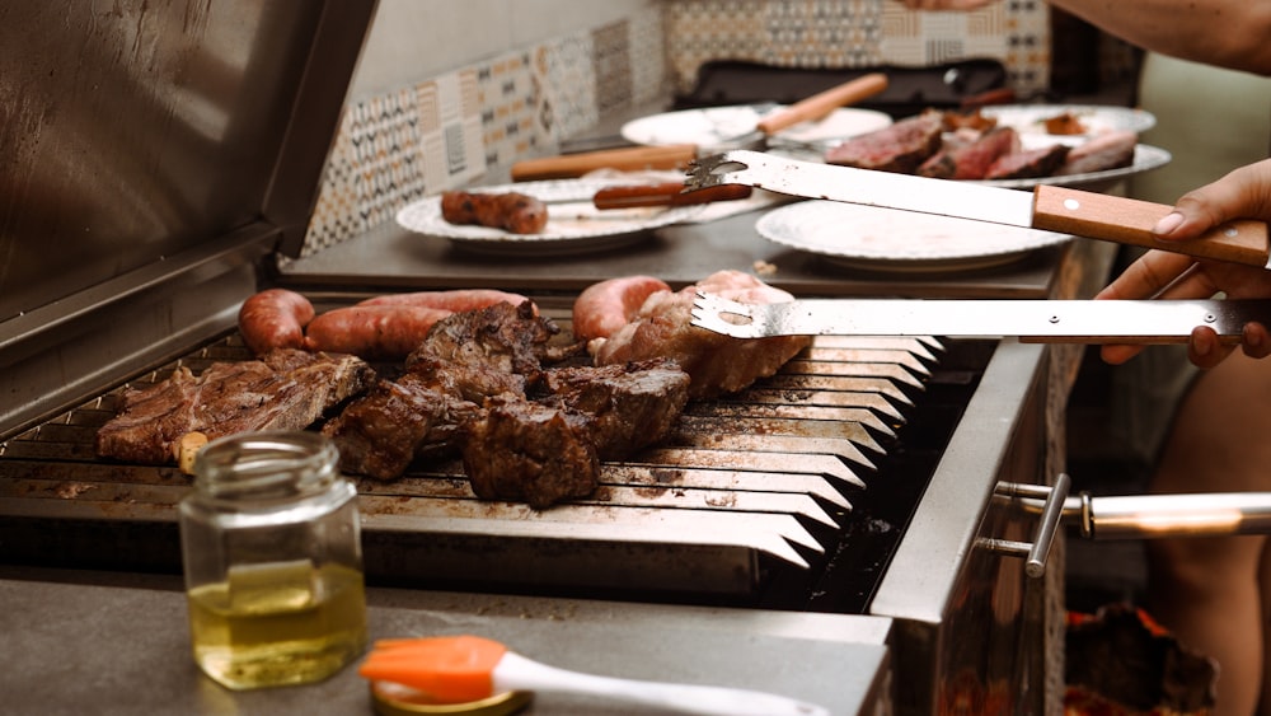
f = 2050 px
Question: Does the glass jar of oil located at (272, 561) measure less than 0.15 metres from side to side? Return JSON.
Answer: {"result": true}

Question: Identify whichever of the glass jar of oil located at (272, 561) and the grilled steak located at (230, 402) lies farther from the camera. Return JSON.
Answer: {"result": "grilled steak"}

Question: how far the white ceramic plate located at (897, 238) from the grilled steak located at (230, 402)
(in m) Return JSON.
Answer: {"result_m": 0.52}

